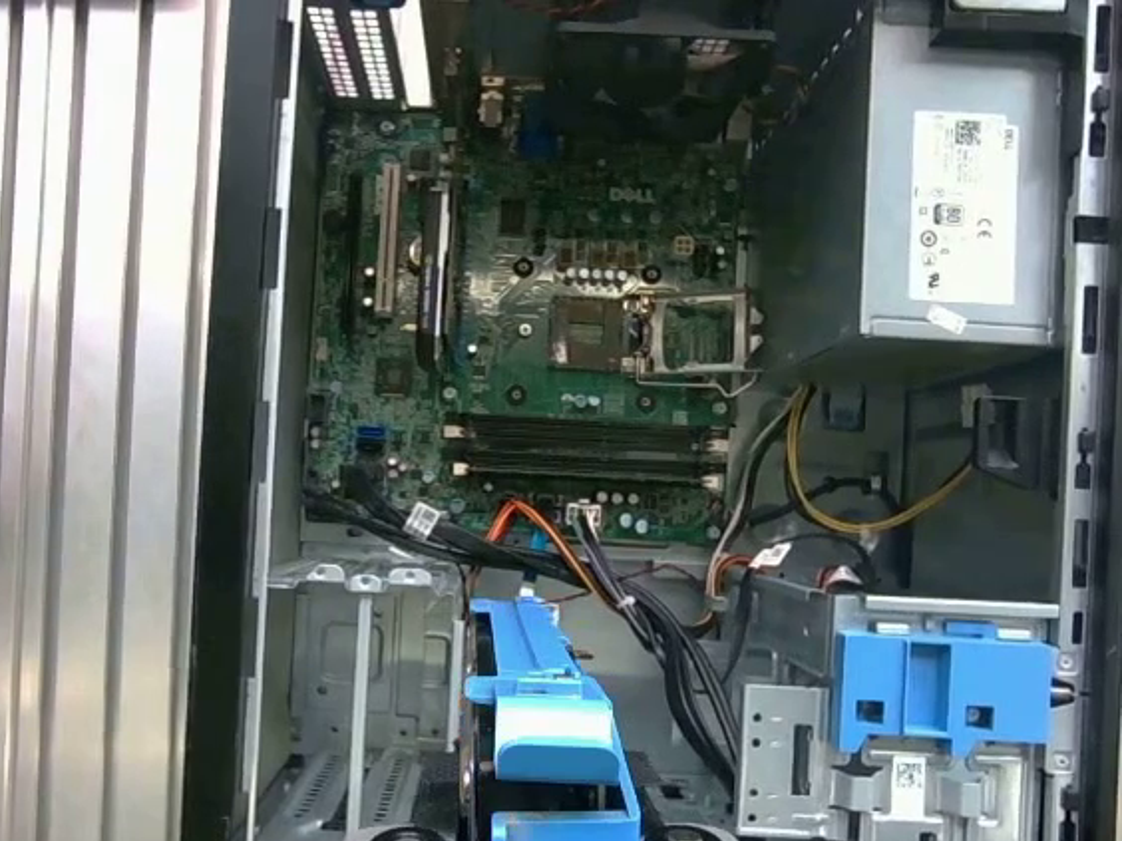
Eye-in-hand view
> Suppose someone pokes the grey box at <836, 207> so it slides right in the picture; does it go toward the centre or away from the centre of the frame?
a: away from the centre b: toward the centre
a: away from the centre
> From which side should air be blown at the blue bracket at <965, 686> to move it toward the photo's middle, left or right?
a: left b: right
b: right
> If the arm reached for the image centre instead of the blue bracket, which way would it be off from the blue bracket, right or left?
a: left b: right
a: left
